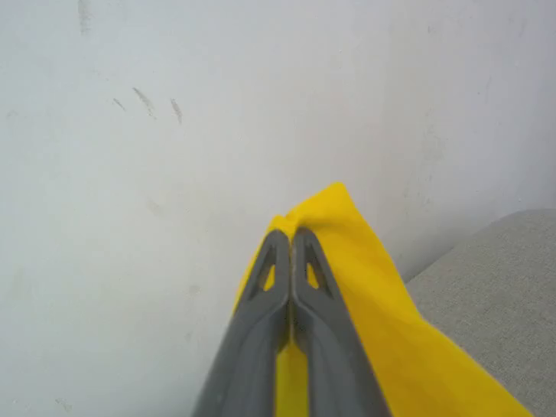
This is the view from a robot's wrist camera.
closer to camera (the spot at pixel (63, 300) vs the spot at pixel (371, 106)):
spot at pixel (63, 300)
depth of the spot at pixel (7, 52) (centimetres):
19.2
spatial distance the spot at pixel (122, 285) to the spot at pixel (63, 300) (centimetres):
4.0
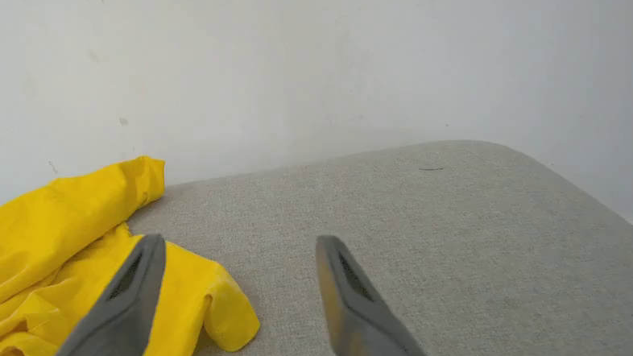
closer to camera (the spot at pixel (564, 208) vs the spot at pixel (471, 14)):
spot at pixel (564, 208)
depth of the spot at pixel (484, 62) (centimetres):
54.4
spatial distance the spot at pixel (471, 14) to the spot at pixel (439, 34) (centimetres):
4.0
